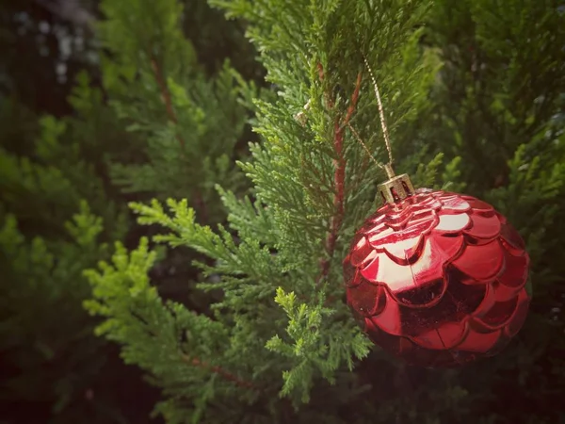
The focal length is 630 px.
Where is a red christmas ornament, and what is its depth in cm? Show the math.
Location: (436, 276)
Endpoints: (370, 218), (509, 338)
Span in the image = √((509 − 370)² + (338 − 218)²) = 184 px
True span ≈ 5.5 cm
Depth = focal length × true span / span in the image = 630 × 5.5 / 184 = 18.8 cm
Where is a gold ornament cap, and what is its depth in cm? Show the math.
Location: (395, 187)
Endpoints: (384, 165), (402, 199)
Span in the image = √((402 − 384)² + (199 − 165)²) = 38 px
True span ≈ 1.2 cm
Depth = focal length × true span / span in the image = 630 × 1.2 / 38 = 19.9 cm
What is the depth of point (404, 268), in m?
0.185
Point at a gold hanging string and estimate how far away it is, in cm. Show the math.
Location: (382, 126)
Endpoints: (363, 55), (389, 177)
Span in the image = √((389 − 363)² + (177 − 55)²) = 125 px
True span ≈ 4.1 cm
Depth = focal length × true span / span in the image = 630 × 4.1 / 125 = 20.7 cm
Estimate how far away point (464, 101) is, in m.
0.288
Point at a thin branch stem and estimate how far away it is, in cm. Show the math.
Location: (337, 177)
Endpoints: (324, 279), (360, 72)
Span in the image = √((360 − 324)² + (279 − 72)²) = 210 px
True span ≈ 7.5 cm
Depth = focal length × true span / span in the image = 630 × 7.5 / 210 = 22.5 cm
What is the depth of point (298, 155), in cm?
21.8
